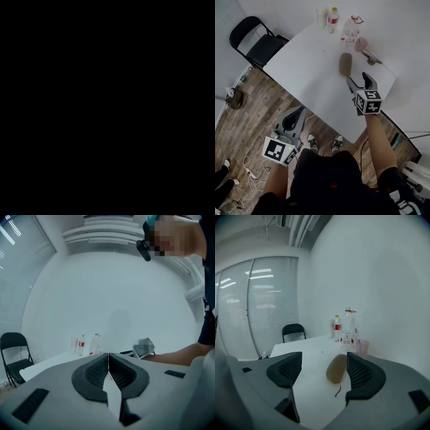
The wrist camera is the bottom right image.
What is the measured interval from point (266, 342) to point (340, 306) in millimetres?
1637

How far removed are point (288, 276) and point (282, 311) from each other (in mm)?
782

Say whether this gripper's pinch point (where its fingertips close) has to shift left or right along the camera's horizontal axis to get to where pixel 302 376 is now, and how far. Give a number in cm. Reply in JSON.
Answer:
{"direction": "left", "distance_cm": 9.3}

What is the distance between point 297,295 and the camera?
1.277 m

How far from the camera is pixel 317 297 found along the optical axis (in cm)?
84.6

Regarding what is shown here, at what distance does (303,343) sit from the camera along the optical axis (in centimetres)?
56.9

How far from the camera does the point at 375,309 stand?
0.272 metres

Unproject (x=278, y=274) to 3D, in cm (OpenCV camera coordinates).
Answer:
(-94.3, -102.1, 101.8)

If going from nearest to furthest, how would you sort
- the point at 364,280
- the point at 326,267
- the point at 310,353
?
the point at 364,280 → the point at 310,353 → the point at 326,267

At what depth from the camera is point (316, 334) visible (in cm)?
99.4

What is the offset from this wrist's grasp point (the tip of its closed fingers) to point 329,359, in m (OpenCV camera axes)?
(0.046, 0.181, 0.256)

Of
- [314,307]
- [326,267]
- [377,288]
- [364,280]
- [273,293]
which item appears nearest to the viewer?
[377,288]

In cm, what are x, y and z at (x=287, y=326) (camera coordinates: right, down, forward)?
(-72.8, 7.6, 124.5)

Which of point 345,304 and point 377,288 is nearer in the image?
point 377,288

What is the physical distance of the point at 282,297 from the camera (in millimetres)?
1157

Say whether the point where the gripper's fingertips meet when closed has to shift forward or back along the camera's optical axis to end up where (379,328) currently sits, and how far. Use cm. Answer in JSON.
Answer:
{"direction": "forward", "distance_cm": 15.3}

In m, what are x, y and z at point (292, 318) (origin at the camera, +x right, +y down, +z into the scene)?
(-0.655, -0.095, 1.312)

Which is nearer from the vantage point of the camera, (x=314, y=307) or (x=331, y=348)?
(x=331, y=348)

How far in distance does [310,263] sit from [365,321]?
4.900ft

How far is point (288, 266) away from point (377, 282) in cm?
170.1

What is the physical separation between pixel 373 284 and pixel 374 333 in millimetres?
267

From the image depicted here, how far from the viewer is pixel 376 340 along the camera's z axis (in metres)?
0.280

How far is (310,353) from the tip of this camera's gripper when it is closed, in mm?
379

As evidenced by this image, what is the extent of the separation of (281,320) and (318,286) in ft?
3.361

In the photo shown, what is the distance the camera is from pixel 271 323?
3.705ft

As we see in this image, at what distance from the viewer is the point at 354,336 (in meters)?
0.380
